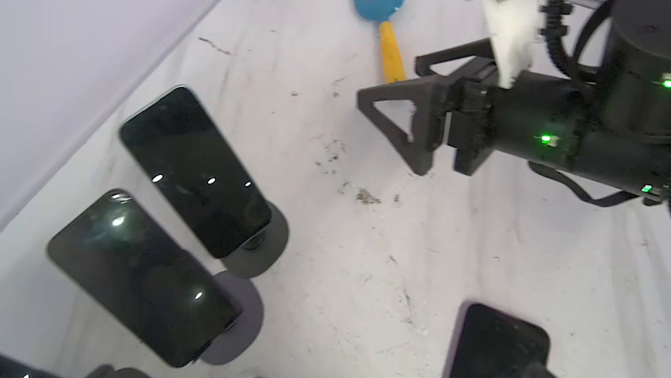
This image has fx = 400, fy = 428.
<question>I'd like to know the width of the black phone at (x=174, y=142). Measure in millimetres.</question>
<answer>Approximately 68 millimetres.</answer>
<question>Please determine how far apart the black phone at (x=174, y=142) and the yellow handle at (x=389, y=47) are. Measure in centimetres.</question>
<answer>Approximately 29.0 centimetres.</answer>
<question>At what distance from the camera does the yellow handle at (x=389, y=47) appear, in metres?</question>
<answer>Approximately 0.498 metres.</answer>
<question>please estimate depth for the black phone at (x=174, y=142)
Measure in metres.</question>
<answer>Approximately 0.336 metres.</answer>
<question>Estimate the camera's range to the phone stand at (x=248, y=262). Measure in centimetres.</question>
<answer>Approximately 43.1 centimetres.</answer>
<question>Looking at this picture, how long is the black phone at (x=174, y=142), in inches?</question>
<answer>Approximately 5.6 inches.</answer>
